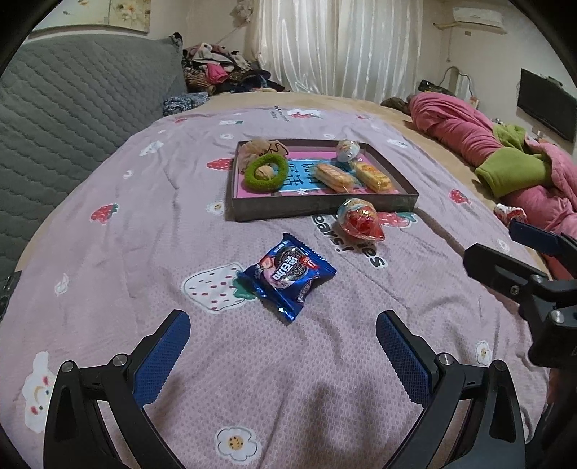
Point to a red wrapped candy ball.
(361, 220)
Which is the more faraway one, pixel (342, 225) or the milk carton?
can't see any milk carton
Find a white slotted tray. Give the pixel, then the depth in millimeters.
can't see any white slotted tray
Please report the distance between the lens and pixel (162, 320). I need it in millimeters.
180
distance from pixel (120, 195) to pixel (304, 57), in millimeters?
2542
Give a pixel on a blue cookie packet, and its distance along the optical axis in millimeters.
(287, 275), 209 mm
Tell me the distance from the viewpoint to the dark shallow tray. I need it in millimeters.
314
